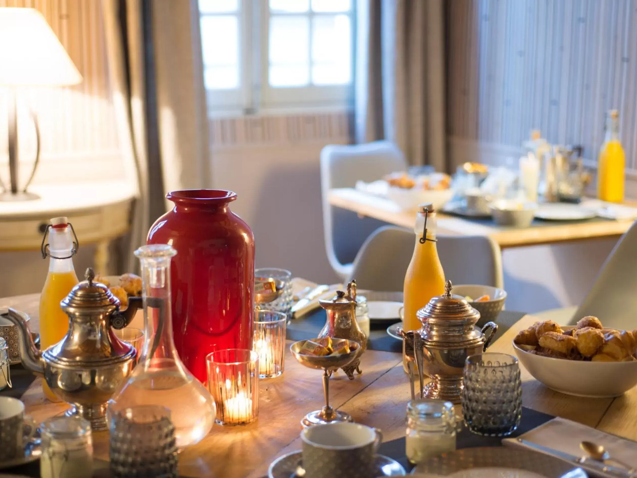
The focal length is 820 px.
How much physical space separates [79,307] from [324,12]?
2.97 m

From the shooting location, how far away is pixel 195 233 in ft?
3.82

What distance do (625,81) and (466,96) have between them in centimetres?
99

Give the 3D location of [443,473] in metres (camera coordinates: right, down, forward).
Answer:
(0.14, 0.27, 0.95)

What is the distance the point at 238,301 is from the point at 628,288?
118 centimetres

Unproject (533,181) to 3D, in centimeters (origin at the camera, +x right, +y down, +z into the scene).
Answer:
(75, -20, 285)

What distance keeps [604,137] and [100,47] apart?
1947 mm

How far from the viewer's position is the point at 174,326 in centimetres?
117

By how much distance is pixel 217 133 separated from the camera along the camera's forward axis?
3614 mm

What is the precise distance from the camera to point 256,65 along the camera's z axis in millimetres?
3743

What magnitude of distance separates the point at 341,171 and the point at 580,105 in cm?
97

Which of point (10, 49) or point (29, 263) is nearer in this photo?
point (10, 49)

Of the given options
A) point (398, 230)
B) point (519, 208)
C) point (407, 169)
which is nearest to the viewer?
point (398, 230)

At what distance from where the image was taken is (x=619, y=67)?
116 inches

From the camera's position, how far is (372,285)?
6.78ft

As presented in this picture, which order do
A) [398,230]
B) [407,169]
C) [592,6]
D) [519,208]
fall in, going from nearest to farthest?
[398,230] → [519,208] → [592,6] → [407,169]

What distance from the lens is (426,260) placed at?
1.38 metres

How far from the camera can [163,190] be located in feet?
10.7

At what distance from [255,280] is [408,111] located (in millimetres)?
2464

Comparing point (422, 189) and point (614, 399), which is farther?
point (422, 189)

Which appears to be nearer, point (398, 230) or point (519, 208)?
point (398, 230)

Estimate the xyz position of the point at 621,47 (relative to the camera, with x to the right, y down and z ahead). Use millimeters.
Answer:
(1084, -683, 2934)

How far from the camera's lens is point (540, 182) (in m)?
3.02
